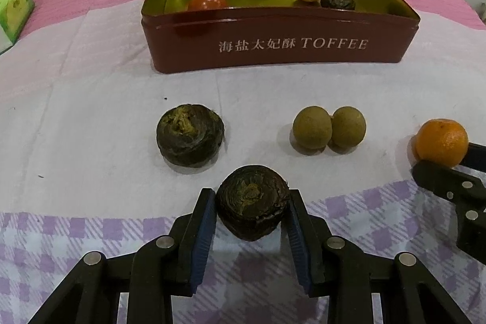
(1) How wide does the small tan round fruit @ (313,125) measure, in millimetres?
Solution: 23 millimetres
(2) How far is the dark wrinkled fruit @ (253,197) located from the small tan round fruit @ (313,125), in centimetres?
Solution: 5.4 centimetres
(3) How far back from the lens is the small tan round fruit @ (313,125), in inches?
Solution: 5.3 inches
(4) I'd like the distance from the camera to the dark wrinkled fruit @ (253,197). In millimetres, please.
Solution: 109 millimetres
